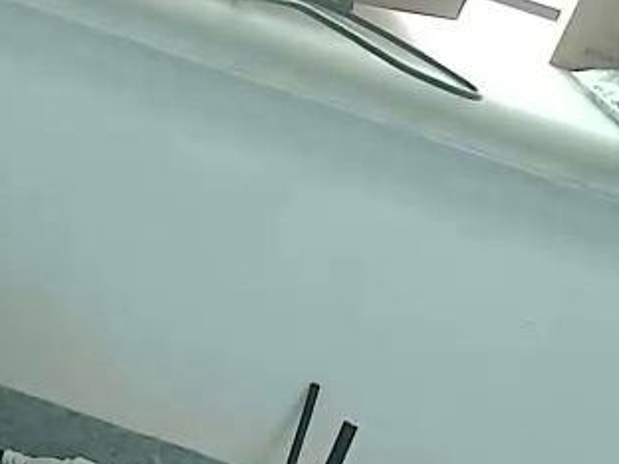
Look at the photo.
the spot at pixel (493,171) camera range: 42.1 cm
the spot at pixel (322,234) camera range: 45.0 cm
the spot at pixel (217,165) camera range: 44.1 cm
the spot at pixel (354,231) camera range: 44.7 cm
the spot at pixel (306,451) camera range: 51.6 cm
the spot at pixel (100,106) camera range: 43.6 cm
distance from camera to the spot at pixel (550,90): 41.4 cm
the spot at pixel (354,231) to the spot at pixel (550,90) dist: 10.8 cm
